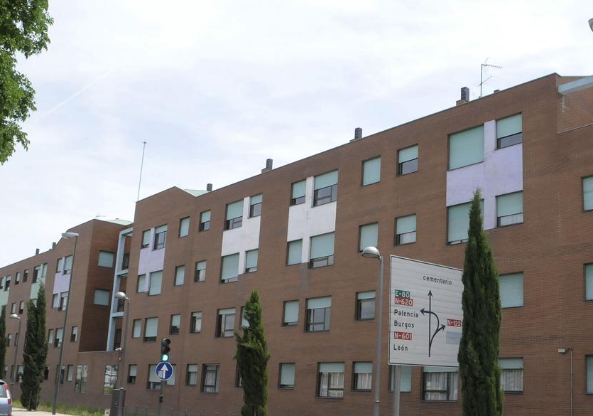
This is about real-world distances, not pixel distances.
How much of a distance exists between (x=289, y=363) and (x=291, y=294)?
3490 mm

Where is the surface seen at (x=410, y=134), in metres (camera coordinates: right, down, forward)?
(5.11, -3.30, 31.93)

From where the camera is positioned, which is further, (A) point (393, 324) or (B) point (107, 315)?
(B) point (107, 315)

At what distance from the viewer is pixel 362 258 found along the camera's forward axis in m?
32.6

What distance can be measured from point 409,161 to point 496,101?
5.11 metres

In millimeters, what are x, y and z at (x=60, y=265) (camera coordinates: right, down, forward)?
(-20543, 5048, 64119)

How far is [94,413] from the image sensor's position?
4097 centimetres

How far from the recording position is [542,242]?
25061mm

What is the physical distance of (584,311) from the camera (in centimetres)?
2324

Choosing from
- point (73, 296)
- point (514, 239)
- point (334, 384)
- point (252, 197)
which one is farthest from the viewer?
point (73, 296)

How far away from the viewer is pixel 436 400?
2749cm

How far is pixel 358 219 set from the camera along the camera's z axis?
3354cm

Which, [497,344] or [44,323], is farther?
[44,323]

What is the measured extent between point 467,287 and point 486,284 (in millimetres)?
485

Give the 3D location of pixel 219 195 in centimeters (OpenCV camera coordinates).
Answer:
(-470, -77, 4442)

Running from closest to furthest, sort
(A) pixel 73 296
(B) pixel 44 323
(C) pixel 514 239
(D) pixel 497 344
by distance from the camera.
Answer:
(D) pixel 497 344
(C) pixel 514 239
(B) pixel 44 323
(A) pixel 73 296

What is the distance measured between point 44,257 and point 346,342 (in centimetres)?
4352

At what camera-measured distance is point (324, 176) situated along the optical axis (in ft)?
120

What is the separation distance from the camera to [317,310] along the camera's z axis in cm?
3475

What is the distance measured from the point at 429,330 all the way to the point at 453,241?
8.56 m

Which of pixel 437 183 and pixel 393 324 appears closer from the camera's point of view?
pixel 393 324

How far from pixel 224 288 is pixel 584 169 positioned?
23.0 metres

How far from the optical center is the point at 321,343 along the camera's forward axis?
33.7m
